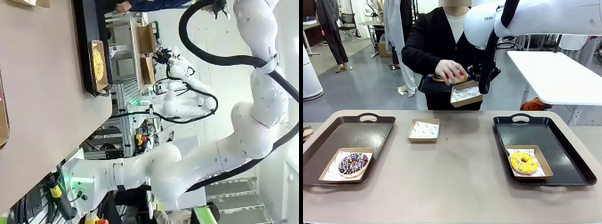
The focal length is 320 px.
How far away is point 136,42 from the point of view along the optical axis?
100.95 inches

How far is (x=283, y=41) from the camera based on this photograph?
3.869 meters

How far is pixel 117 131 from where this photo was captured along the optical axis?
8.480 feet

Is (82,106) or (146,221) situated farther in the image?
(146,221)

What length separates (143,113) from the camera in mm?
2697

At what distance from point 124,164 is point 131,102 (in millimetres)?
1658

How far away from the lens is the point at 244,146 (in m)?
0.882

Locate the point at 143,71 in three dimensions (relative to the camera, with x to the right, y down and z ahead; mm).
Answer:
(-46, -345, 2734)

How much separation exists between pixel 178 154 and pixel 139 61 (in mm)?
1609

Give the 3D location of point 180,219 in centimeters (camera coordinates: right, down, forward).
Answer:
(33.7, 111.5, 324.4)

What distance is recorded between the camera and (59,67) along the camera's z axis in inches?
29.22

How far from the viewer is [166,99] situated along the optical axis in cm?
279.8

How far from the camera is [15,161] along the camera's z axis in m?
0.488

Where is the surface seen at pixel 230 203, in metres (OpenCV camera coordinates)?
(1.387, 1.530, 5.226)

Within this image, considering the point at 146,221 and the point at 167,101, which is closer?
the point at 167,101

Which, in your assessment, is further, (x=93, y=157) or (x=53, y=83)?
(x=93, y=157)

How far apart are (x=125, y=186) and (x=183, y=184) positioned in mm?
218

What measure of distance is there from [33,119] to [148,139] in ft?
8.036

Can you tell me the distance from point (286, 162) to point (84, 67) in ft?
12.771

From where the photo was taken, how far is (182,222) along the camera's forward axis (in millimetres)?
3219

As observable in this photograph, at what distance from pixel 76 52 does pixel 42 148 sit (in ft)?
1.210

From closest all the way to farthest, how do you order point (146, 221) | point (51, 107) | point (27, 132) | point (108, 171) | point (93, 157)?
point (27, 132) → point (51, 107) → point (108, 171) → point (93, 157) → point (146, 221)

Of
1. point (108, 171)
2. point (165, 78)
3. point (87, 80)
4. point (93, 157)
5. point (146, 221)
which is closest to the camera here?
point (87, 80)
